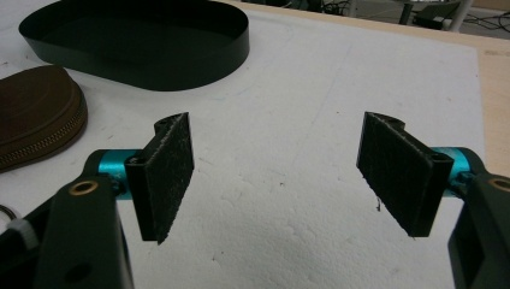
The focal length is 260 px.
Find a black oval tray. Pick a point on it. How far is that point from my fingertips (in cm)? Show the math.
Where the fingertips would meet: at (275, 159), depth: about 11.2 cm
Black oval tray: at (161, 45), depth: about 32.3 cm
Forward = object depth - fingertip depth = 32.3 - 11.2 = 21.1 cm
Right of the fingertips: about -12.4 cm
Down from the fingertips: about -12.9 cm
Straight-line distance = sqrt(forward^2 + right^2 + down^2) = sqrt(21.1^2 + (-12.4)^2 + (-12.9)^2) = 27.7 cm
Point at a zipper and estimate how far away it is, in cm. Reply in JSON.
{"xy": [19, 153], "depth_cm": 19.0}
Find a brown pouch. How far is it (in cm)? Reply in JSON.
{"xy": [43, 105], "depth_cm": 20.7}
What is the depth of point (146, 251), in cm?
15.0
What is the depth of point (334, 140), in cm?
20.1
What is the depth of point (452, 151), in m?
0.083
